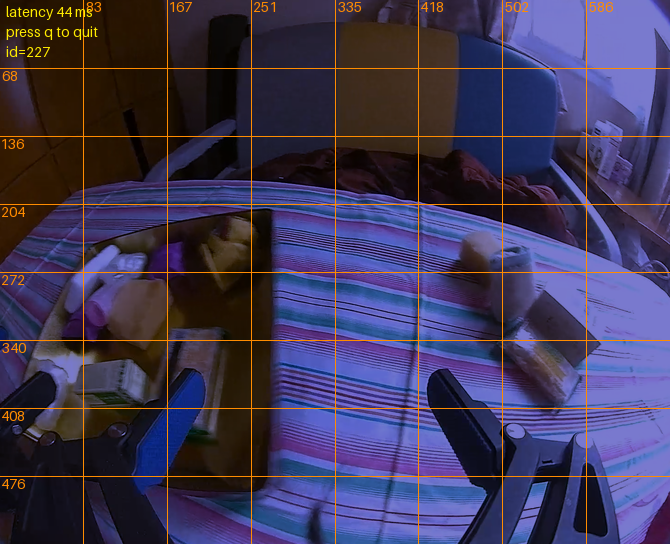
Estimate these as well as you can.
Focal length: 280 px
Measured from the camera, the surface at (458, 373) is 22.9cm away.
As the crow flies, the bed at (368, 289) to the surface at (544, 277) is 26.5cm.
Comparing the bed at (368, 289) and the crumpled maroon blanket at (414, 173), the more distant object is the crumpled maroon blanket.
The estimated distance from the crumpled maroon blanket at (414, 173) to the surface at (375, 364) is 61.8cm.
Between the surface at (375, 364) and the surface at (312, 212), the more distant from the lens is the surface at (312, 212).
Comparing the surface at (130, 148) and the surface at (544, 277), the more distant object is the surface at (130, 148).
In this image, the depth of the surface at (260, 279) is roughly 30.3cm.
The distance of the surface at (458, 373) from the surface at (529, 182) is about 85.7cm.
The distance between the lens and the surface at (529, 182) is 75.9cm.
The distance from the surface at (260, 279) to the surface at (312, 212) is 14.1cm.
